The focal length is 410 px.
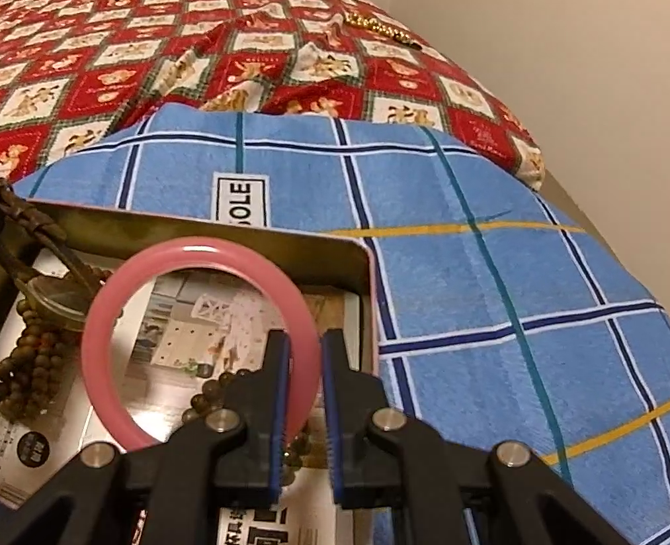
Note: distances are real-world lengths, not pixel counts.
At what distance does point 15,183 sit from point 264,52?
0.304m

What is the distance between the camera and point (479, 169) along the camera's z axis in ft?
0.972

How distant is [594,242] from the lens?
0.898 feet

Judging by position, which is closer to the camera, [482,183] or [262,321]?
[262,321]

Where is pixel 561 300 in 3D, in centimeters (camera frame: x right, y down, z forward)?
(14.6, 2.0, 23.2)

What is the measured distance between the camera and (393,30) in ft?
1.925

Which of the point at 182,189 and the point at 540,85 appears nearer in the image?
the point at 182,189

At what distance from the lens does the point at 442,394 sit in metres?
0.193

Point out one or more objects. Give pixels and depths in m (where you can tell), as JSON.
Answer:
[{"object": "pink bangle", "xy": [126, 291]}, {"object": "shallow metal tray", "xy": [206, 229]}, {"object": "blue checked cloth", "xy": [477, 291], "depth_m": 0.233}, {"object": "gold bead string", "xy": [379, 27]}, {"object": "red teddy-bear quilt", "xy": [80, 53], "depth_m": 0.385}]

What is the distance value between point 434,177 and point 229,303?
0.173 m

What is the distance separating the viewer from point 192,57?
1.215 feet

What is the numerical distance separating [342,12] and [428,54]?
0.175 meters

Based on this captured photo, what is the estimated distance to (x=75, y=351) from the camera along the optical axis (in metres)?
0.173

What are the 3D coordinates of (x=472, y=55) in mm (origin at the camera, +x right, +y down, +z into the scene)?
(616, -917, 1498)

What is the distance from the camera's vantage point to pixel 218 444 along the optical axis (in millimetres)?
72

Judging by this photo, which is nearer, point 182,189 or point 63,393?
point 63,393

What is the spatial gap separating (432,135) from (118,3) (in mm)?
718

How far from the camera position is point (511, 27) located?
1.231 meters
